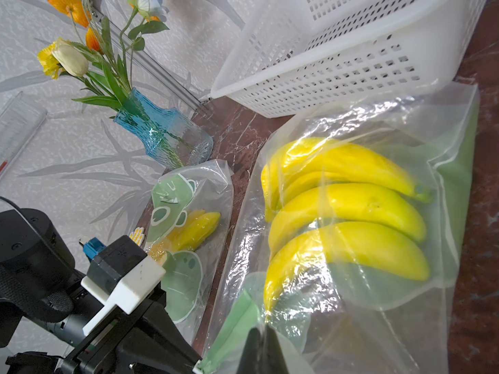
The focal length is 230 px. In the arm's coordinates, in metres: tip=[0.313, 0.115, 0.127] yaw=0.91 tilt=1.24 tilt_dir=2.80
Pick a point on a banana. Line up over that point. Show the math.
Banana: pixel (362, 202)
Where the gripper would land: (373, 363)
Error right in the picture ~ 0.034 m, ignoring height (the point only appears left of the landing spot because of the viewpoint)
Error up in the picture ~ 0.097 m
Picture right, in the arm's axes = (cos(yaw), sin(yaw)) = (cos(0.91), sin(0.91)) = (0.614, 0.790)
Picture up, in the arm's axes = (-sin(yaw), cos(yaw)) = (-0.790, 0.614)
Move = error right * picture right + error up * picture up = 0.034 * (0.614, 0.790) + 0.097 * (-0.790, 0.614) = (-0.056, 0.086) m
Target = tip + move = (0.313, 0.115) + (-0.056, 0.086) = (0.257, 0.201) m
Distance to move = sqrt((-0.056)**2 + 0.086**2) = 0.103 m
Lined up before the move (within 0.02 m)? 0.103 >= 0.02, so no
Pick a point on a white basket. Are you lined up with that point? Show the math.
White basket: pixel (316, 51)
Where the gripper would land: (373, 363)
Error right in the picture ~ 0.050 m, ignoring height (the point only appears left of the landing spot because of the viewpoint)
Error up in the picture ~ 0.202 m
Picture right, in the arm's axes = (cos(yaw), sin(yaw)) = (cos(0.91), sin(0.91)) = (0.614, 0.790)
Picture up, in the arm's axes = (-sin(yaw), cos(yaw)) = (-0.790, 0.614)
Move = error right * picture right + error up * picture up = 0.050 * (0.614, 0.790) + 0.202 * (-0.790, 0.614) = (-0.129, 0.164) m
Target = tip + move = (0.313, 0.115) + (-0.129, 0.164) = (0.184, 0.279) m
Distance to move = sqrt((-0.129)**2 + 0.164**2) = 0.209 m
Lined up (within 0.02 m)? 0.209 >= 0.02, so no
